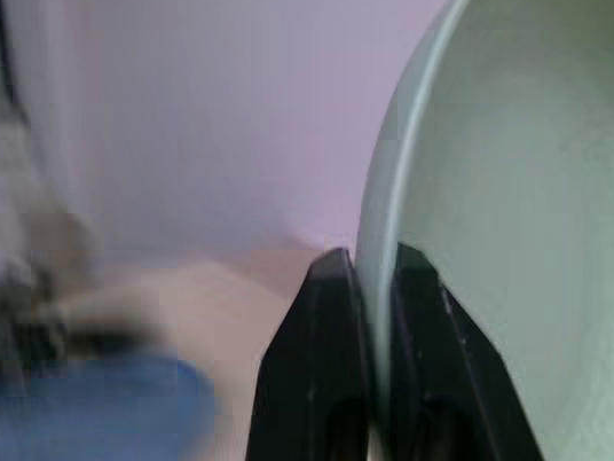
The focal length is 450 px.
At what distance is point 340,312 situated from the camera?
6.7 cm

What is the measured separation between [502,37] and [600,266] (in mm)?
108

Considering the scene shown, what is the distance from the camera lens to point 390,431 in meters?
0.067

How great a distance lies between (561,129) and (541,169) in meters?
0.016

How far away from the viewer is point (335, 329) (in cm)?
6.5

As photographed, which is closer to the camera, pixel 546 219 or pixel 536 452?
pixel 536 452

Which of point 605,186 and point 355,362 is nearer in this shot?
point 355,362

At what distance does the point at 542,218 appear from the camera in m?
0.152

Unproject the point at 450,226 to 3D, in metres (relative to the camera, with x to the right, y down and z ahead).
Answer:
(0.038, -0.001, 0.118)

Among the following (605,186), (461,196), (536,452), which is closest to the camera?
(536,452)

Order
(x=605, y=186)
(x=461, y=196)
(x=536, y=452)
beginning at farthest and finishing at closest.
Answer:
(x=605, y=186) → (x=461, y=196) → (x=536, y=452)

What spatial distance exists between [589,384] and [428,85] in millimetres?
154

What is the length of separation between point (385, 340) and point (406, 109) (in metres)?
0.038

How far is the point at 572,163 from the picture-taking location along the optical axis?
0.158 m

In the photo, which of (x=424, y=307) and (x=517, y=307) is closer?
(x=424, y=307)

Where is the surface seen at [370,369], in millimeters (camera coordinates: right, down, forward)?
(10, 21, 70)

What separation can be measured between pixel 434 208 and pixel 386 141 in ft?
0.135

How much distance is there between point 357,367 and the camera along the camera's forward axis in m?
0.061

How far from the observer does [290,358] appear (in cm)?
6.4

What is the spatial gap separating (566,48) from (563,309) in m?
0.091

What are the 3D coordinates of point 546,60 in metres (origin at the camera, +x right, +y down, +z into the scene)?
(0.074, -0.053, 0.137)

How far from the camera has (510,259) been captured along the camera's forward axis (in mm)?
140

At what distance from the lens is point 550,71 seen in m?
0.140
